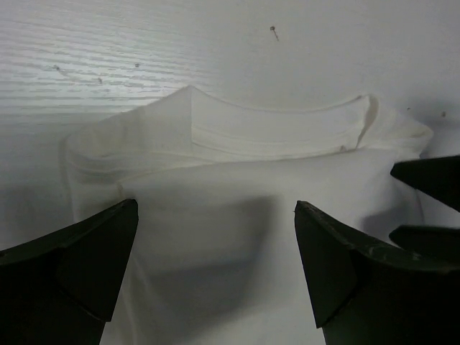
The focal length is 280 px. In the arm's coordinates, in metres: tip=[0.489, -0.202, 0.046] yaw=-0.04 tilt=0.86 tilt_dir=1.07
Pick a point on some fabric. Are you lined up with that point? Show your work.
Fabric: pixel (216, 172)
Going straight down, the gripper lands at: (199, 198)
Offset right in the image ≈ 0.012 m
Offset up in the image ≈ 0.015 m
Image right, in the arm's axes = (cos(yaw), sin(yaw)) = (cos(-0.04), sin(-0.04)) = (0.999, -0.040)
Image up, in the arm's axes = (-sin(yaw), cos(yaw)) = (0.040, 0.999)
Move = offset right * image right + offset up * image up = 0.012 * (0.999, -0.040) + 0.015 * (0.040, 0.999) = (0.013, 0.015) m
Goal = tip + move = (0.489, -0.202) + (0.013, 0.015) = (0.502, -0.187) m
Distance to move = sqrt(0.013^2 + 0.015^2) = 0.01985 m
Lined up (within 0.02 m)? 0.01985 < 0.02, so yes
